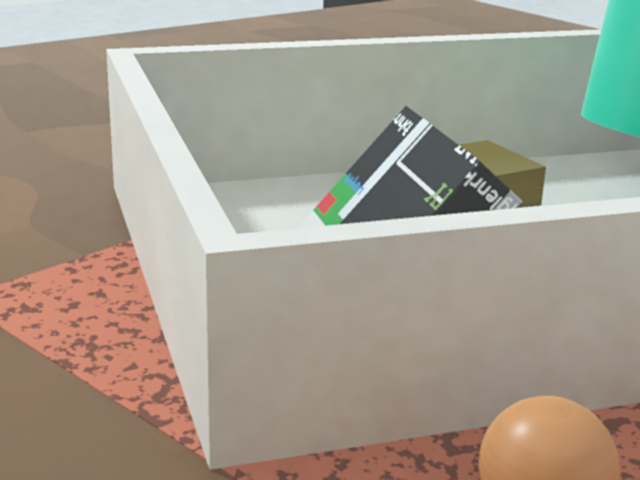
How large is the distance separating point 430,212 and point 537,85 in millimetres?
238

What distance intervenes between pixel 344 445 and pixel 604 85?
0.232m

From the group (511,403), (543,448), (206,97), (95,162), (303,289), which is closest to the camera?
(543,448)

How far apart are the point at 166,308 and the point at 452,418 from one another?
117 mm

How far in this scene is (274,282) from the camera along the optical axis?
0.307 meters

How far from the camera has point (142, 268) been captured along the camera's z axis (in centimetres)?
45.8

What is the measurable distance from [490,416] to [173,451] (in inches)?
4.23

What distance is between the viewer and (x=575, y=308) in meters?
0.344

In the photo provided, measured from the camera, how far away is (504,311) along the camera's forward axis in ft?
1.102

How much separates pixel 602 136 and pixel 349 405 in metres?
0.347

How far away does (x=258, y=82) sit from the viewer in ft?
1.778

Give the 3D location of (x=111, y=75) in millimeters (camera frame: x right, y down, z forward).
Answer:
(-103, -82, 511)

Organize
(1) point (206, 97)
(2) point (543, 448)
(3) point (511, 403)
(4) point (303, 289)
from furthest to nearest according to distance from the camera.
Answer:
(1) point (206, 97), (3) point (511, 403), (4) point (303, 289), (2) point (543, 448)

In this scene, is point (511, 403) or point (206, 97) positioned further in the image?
point (206, 97)

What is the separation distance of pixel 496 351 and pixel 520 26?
2.275 ft

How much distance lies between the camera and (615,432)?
35.2cm

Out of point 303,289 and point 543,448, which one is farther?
point 303,289

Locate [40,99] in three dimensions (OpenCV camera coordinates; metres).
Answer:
(-0.192, -0.096, 0.707)

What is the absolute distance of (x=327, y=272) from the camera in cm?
31.1

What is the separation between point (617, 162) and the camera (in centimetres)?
60.6

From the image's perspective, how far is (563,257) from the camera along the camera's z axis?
1.097 ft

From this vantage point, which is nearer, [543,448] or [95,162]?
[543,448]

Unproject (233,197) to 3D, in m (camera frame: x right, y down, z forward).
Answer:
(-0.045, -0.022, 0.537)
